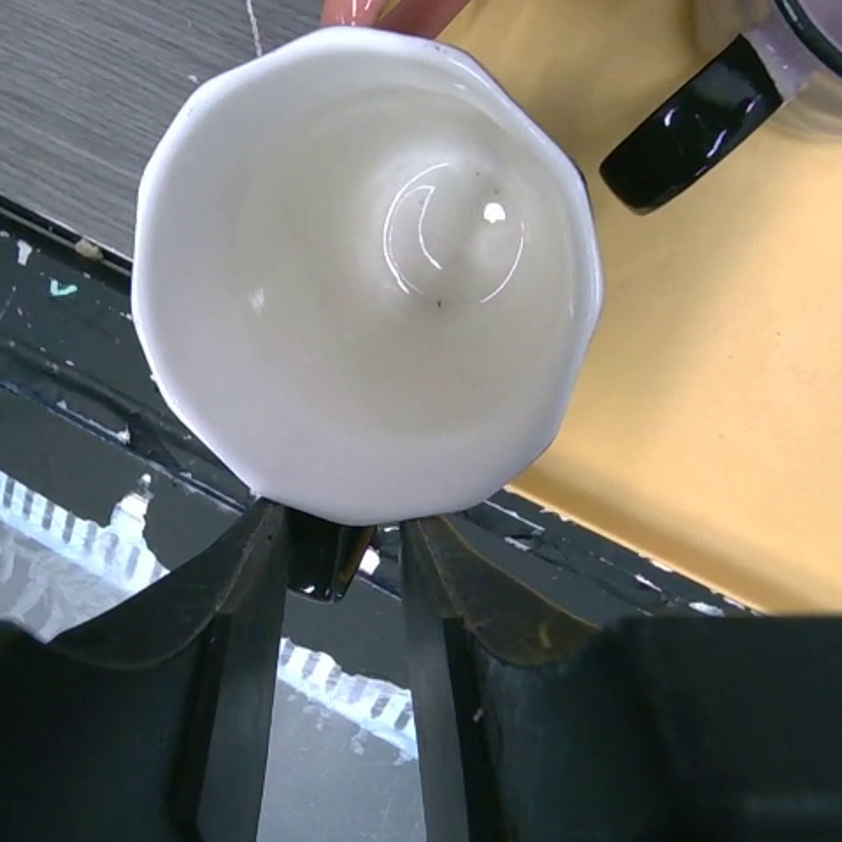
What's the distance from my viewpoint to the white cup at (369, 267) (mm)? 138 millimetres
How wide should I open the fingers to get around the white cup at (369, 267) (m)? 0.079 metres
